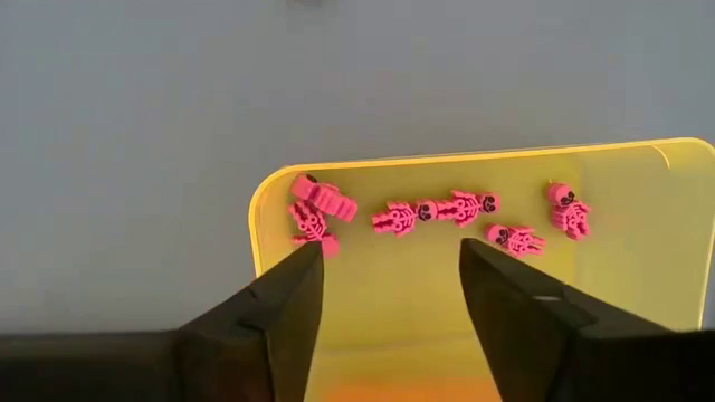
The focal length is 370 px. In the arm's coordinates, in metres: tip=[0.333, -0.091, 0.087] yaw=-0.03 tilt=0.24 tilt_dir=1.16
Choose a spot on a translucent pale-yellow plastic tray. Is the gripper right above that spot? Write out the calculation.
Translucent pale-yellow plastic tray: pixel (626, 233)
Going straight down, the gripper lands at: (361, 212)
Error right in the image ≈ 0.134 m
Error up in the image ≈ -0.009 m
Image right, in the arm's axes = (cos(yaw), sin(yaw)) = (cos(-0.03), sin(-0.03)) = (1.000, -0.030)
Image up, in the arm's axes = (-sin(yaw), cos(yaw)) = (0.030, 1.000)
Move = error right * image right + error up * image up = 0.134 * (1.000, -0.030) + (-0.009) * (0.030, 1.000) = (0.134, -0.013) m
Target = tip + move = (0.333, -0.091) + (0.134, -0.013) = (0.467, -0.104) m
Distance to move = sqrt(0.134^2 + (-0.013)^2) = 0.135 m
Lined up (within 0.02 m)? 0.135 >= 0.02, so no
